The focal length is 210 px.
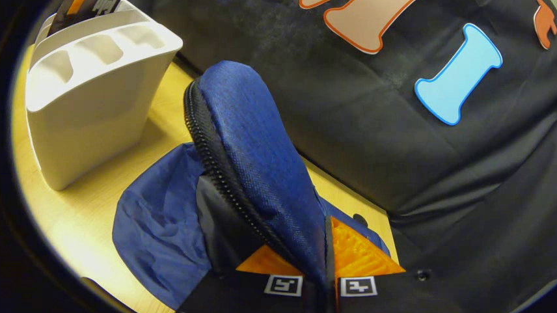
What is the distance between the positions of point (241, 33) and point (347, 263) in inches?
19.40

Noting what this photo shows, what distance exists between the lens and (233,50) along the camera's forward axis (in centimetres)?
42.2

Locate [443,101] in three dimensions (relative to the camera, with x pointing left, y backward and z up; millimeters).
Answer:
(-361, -341, 131)

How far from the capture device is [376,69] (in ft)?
1.157

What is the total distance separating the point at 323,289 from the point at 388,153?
449 millimetres

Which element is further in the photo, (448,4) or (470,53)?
(470,53)

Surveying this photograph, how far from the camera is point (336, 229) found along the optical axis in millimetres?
125

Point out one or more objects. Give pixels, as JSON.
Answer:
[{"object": "schoolbag", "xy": [258, 164]}]

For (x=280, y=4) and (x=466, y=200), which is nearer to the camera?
(x=280, y=4)

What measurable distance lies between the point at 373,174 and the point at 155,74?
51.1 cm

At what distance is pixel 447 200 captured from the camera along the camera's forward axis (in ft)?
1.523

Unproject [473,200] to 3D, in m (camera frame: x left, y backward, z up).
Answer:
(-0.599, -0.438, -0.193)

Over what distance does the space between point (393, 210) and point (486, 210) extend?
1.188 feet

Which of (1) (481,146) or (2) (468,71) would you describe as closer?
(2) (468,71)

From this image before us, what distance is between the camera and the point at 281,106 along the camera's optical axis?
46.4cm

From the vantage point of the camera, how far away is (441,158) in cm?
41.0

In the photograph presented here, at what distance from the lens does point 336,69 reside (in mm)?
378

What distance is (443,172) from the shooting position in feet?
1.404
